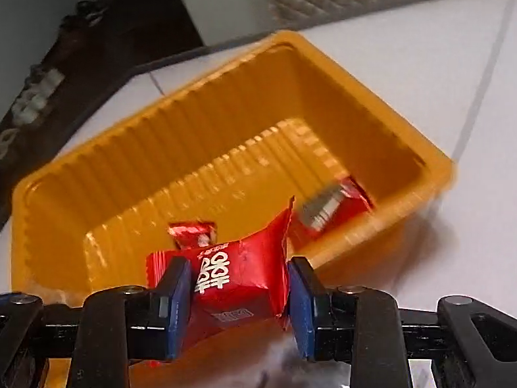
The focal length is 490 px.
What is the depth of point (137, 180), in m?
0.408
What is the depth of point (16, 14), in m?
2.417
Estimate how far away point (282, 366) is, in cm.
25.0
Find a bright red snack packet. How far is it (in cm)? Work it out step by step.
Pixel: (237, 278)
Opposite edges: (219, 245), (246, 322)
Size in pixels = sqrt((246 - 219)**2 + (322 - 245)**2) = 82 px
Actual size ~ 2.5 cm
Distance from the camera = focal length * actual size / size in pixels = 490 * 2.5 / 82 = 14.9 cm
